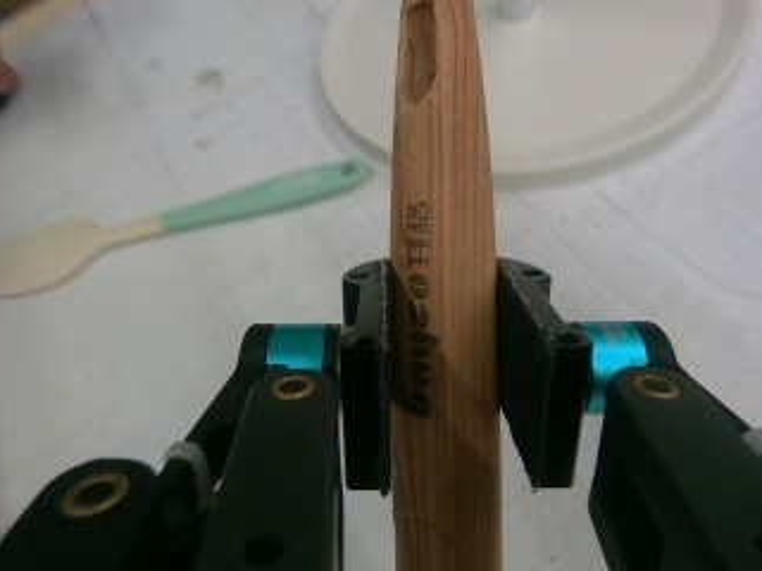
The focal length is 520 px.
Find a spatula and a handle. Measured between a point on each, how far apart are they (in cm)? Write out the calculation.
Spatula: at (170, 227), depth ≈ 25.7 cm
Handle: at (444, 239), depth ≈ 9.1 cm
Offset in the image plane ≈ 12.0 cm
Depth offset = 25.7 − 9.1 = 16.6 cm
Distance = √(offset in the image plane² + depth offset²) = √(12.0² + 16.6²) = 20.5 cm
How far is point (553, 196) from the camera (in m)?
0.215
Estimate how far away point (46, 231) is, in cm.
27.9
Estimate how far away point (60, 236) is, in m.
0.274
